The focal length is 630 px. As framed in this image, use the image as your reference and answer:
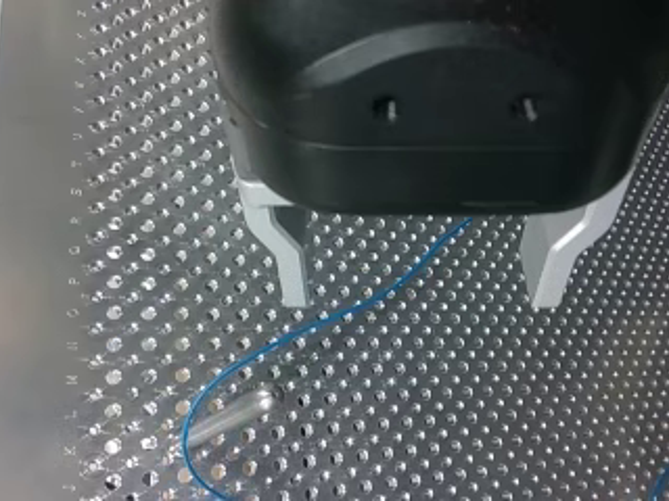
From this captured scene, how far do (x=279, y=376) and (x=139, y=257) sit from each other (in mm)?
121

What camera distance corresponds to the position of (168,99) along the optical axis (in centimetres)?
47.3

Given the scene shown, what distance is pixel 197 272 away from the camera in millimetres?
437

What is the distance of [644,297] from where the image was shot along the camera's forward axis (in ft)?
2.058

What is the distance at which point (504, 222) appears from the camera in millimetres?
579

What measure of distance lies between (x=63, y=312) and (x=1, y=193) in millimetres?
83

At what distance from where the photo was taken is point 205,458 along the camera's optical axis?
394 mm

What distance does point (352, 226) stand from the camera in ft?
1.647

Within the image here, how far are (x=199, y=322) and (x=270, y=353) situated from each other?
5.2 centimetres

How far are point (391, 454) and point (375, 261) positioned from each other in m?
0.146

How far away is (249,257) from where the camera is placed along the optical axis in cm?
45.4

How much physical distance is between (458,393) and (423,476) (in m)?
0.072

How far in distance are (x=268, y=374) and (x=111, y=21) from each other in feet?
0.913

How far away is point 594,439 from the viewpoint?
53.3cm

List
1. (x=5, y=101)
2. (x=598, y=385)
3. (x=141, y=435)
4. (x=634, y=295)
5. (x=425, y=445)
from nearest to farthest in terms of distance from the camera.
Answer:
(x=141, y=435) → (x=5, y=101) → (x=425, y=445) → (x=598, y=385) → (x=634, y=295)

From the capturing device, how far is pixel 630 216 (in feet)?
2.173

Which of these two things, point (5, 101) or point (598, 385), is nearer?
point (5, 101)

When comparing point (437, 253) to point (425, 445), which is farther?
point (437, 253)

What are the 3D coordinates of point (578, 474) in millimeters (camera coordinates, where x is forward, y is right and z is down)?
(512, 201, 186)

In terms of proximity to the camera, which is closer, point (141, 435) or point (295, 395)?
point (141, 435)

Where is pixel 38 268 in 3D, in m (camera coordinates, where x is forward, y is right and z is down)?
(0.393, -0.177, 0.011)

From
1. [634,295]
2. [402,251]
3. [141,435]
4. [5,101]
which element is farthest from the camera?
[634,295]

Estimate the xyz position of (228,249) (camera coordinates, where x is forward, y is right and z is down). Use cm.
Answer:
(45.0, -7.4, -0.1)
